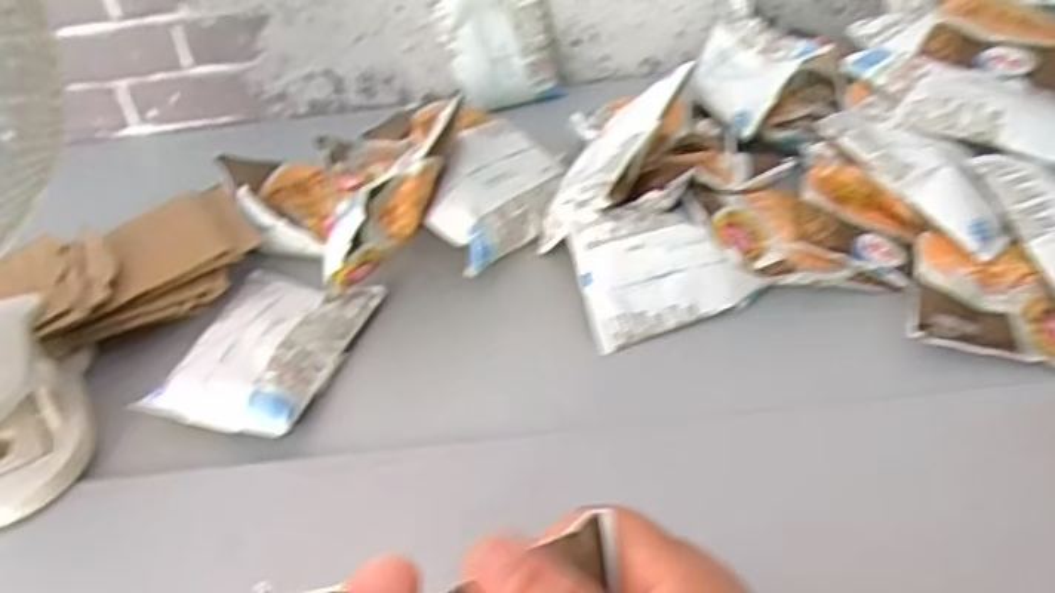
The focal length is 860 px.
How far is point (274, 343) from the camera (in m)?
0.50
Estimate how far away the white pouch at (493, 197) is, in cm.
57.5
